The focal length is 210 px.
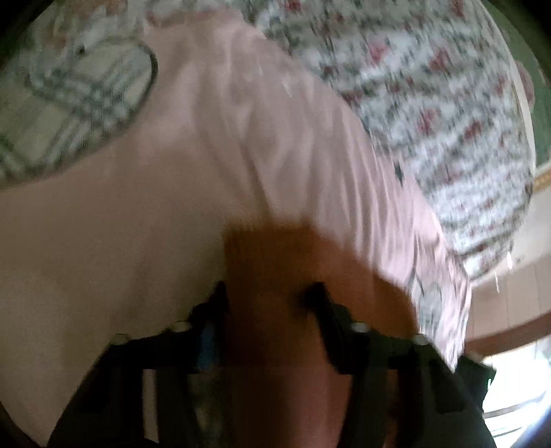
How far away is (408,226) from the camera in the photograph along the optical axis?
0.991 feet

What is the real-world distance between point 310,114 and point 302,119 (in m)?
0.018

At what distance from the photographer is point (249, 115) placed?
0.162 meters

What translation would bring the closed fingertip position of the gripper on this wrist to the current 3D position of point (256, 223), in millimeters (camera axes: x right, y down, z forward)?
(-10, -40, 24)

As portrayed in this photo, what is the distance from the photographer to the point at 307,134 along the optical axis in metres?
0.198

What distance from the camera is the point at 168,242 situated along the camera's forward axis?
0.116 metres

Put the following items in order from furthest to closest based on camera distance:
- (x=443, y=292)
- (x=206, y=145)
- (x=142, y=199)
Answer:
1. (x=443, y=292)
2. (x=206, y=145)
3. (x=142, y=199)

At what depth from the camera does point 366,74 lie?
0.729ft

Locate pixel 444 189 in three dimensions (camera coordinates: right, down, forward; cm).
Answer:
(37.7, -9.1, 34.3)

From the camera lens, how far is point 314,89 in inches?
8.73

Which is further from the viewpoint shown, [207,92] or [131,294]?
[207,92]

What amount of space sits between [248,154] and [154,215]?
86mm

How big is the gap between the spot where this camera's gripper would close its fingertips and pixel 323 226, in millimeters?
84

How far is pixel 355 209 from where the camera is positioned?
21.9 cm

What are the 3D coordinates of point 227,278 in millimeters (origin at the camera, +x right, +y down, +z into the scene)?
(-27, 29, 127)

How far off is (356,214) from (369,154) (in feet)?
0.349

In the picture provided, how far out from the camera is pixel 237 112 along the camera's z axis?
156 millimetres

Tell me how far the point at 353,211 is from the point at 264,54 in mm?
210

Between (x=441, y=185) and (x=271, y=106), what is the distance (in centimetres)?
40.0

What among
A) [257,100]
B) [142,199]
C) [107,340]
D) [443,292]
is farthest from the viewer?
[443,292]

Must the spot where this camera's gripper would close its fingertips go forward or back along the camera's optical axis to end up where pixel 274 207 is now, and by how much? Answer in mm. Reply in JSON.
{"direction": "forward", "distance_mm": 35}

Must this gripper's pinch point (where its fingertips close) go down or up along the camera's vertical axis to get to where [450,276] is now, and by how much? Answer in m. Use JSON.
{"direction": "down", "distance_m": 0.099}

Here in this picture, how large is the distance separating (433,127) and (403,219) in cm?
17.5

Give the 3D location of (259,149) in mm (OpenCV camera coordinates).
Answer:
(-10, -66, 164)

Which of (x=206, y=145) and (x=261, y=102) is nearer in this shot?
(x=206, y=145)

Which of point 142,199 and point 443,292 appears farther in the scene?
point 443,292

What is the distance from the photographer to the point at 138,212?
109 mm
